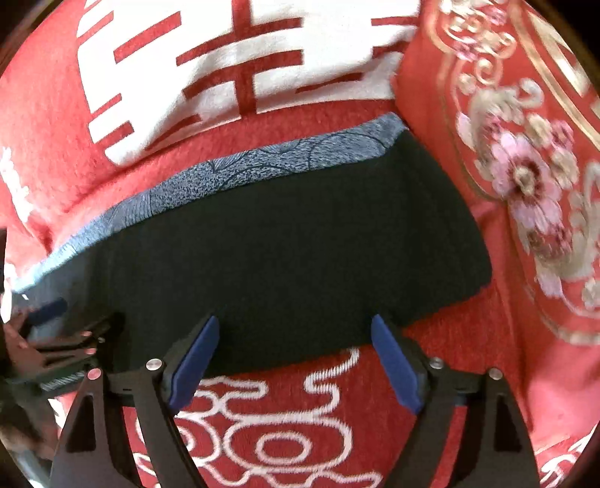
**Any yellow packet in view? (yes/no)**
no

